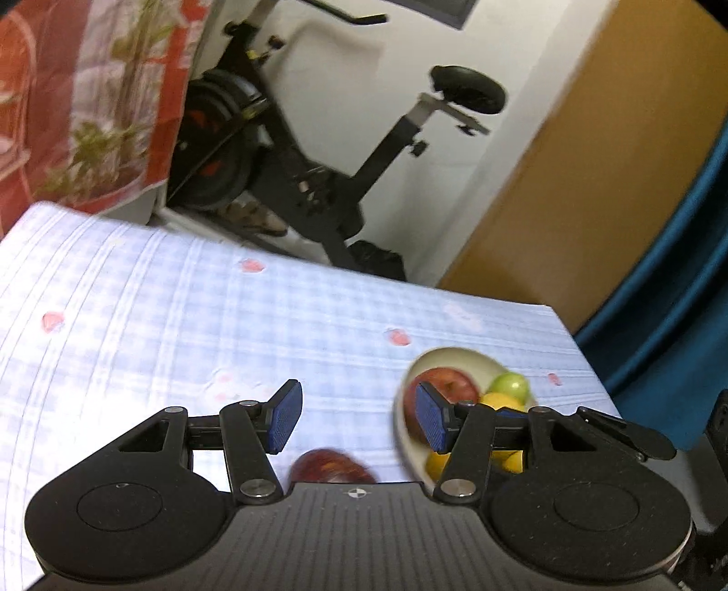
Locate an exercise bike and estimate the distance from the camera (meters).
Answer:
(318, 172), 0.748 meters

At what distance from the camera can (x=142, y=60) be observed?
530 millimetres

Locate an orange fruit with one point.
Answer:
[437, 461]

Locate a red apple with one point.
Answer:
[448,386]

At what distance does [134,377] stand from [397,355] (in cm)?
25.2

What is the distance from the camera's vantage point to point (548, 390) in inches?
16.20

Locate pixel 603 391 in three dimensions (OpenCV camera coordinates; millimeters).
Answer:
(442, 151, 478)

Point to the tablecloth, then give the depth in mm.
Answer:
[158,318], 263 mm

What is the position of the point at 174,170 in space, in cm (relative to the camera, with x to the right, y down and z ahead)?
(-63.2, -47.2, 98.6)

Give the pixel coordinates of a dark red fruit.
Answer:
[331,465]

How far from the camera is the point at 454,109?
735 millimetres

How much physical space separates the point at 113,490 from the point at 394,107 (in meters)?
1.214

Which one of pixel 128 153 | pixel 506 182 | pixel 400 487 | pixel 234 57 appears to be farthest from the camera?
pixel 234 57

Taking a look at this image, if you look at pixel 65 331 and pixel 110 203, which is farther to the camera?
pixel 110 203

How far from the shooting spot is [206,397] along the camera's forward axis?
9.27 inches

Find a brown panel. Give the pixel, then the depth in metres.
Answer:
(569, 205), 0.500 metres

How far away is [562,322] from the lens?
63.3cm

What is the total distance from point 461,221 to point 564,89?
0.756 metres

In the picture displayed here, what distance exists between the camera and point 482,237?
0.593 metres

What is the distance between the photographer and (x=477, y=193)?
3.568 feet

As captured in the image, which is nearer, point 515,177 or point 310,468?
point 310,468

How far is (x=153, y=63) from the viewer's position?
570mm

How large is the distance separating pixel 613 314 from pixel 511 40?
2.982 feet
